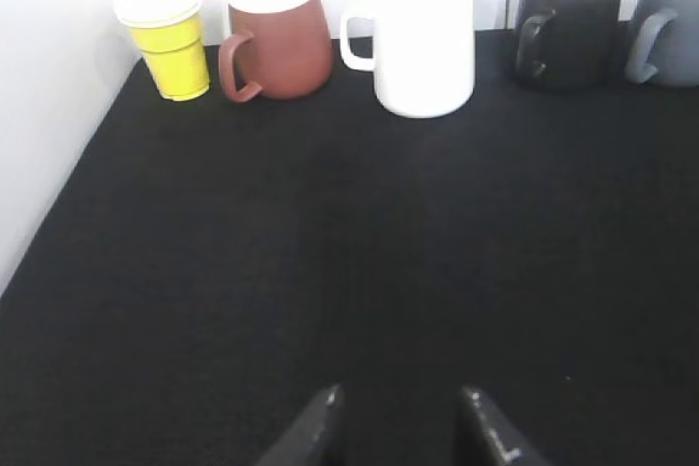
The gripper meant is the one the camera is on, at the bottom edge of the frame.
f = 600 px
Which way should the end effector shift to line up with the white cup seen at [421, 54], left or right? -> right
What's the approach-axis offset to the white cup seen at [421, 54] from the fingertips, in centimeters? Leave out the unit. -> 41.6
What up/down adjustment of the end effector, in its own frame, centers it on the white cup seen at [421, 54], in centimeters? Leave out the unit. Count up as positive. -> 6.6
